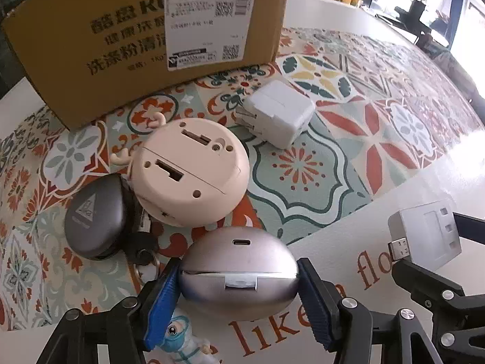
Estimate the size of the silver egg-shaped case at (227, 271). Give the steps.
Actual span ~ 5.9 cm
Edges: (179, 269), (298, 276)
Span in pixels = sqrt((298 - 179)**2 + (276 - 269)**2) = 119 px
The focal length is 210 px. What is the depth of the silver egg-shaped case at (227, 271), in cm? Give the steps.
Distance = focal length * actual span / span in pixels = 210 * 5.9 / 119 = 10.4 cm
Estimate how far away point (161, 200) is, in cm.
10.5
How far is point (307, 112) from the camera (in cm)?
14.0
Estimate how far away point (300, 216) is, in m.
0.141
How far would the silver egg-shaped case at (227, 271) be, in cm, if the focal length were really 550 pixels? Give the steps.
Distance = focal length * actual span / span in pixels = 550 * 5.9 / 119 = 27.3 cm
